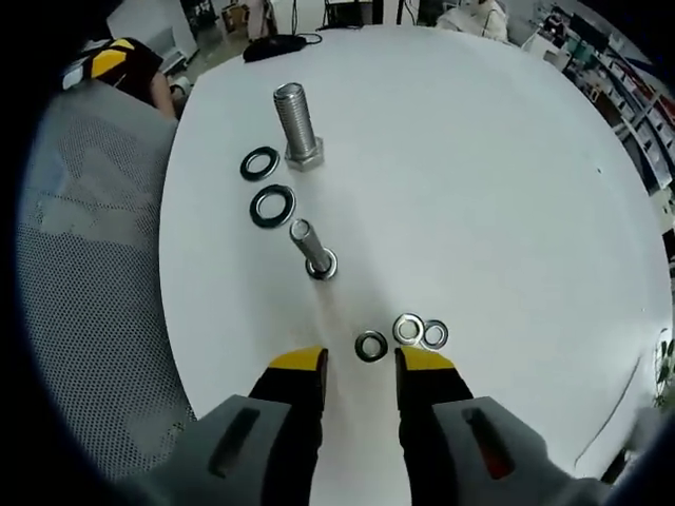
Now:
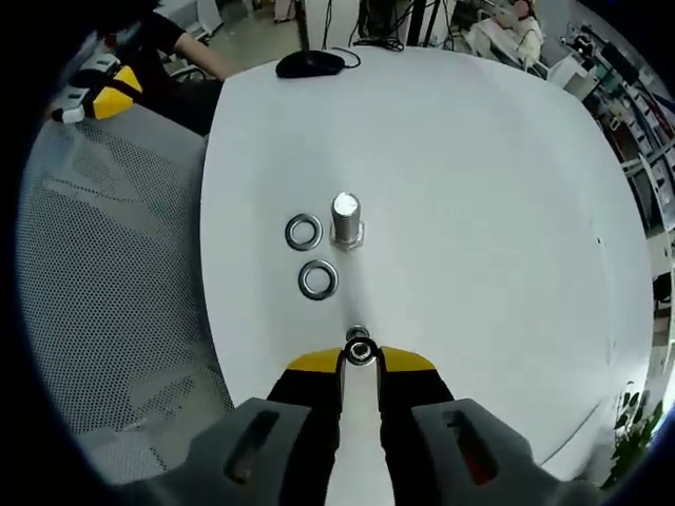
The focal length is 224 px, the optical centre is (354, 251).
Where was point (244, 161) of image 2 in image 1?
[208, 129]
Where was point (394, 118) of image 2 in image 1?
[357, 71]
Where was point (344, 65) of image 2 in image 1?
[306, 42]
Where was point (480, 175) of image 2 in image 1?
[455, 106]
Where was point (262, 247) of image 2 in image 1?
[216, 195]
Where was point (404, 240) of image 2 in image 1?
[376, 162]
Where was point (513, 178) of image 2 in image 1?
[492, 110]
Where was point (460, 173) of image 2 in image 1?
[432, 104]
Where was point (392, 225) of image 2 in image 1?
[361, 149]
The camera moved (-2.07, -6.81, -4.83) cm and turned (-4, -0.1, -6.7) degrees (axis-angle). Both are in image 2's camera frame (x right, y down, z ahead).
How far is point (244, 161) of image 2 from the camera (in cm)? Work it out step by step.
In image 1: (208, 129)
Lens distortion: too large to triangulate
Depth by eye ≈ 22.9 cm
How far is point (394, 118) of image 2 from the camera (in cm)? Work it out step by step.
In image 1: (357, 71)
Lens distortion: too large to triangulate
Depth by eye ≈ 24.4 cm
